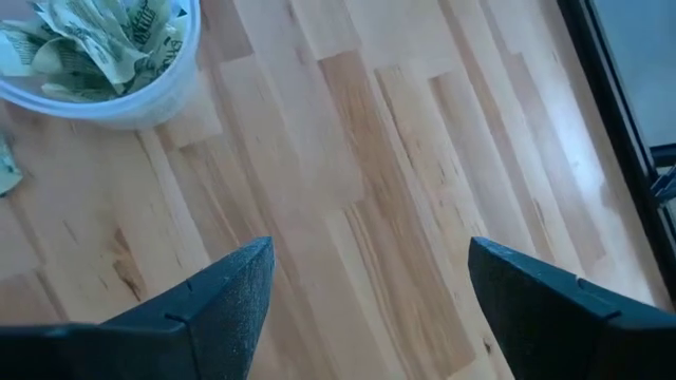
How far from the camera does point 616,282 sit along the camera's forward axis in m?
0.351

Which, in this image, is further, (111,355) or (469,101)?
(469,101)

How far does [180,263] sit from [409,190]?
0.186 metres

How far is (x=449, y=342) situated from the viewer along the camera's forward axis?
29.2cm

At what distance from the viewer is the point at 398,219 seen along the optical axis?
287 millimetres

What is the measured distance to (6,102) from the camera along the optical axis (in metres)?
0.215

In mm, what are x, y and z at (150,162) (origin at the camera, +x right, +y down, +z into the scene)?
(-134, -20, 236)

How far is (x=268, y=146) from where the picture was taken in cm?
26.1

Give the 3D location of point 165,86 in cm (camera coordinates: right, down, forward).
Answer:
(-9.0, -5.3, 17.2)

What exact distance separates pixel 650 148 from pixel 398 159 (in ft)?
0.948

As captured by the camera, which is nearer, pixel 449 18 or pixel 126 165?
pixel 126 165

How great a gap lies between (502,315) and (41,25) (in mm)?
242

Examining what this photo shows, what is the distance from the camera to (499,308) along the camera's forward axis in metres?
0.089

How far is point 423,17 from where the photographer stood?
309 millimetres

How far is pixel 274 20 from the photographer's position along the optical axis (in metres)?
0.269

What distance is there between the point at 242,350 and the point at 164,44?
0.175 m

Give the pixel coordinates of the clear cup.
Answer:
[100, 63]
